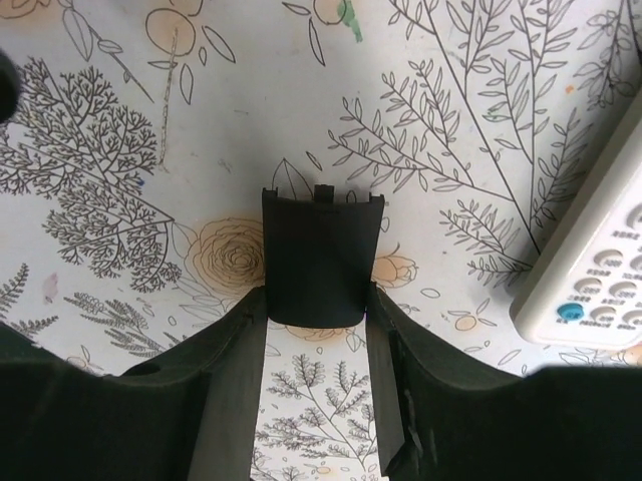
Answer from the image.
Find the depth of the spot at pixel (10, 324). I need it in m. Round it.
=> 0.17
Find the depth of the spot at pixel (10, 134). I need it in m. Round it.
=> 0.12
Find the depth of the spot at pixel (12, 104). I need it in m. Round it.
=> 0.11
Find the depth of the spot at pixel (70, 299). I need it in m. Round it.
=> 0.16
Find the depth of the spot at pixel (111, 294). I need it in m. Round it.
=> 0.16
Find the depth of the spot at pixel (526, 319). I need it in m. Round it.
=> 0.14
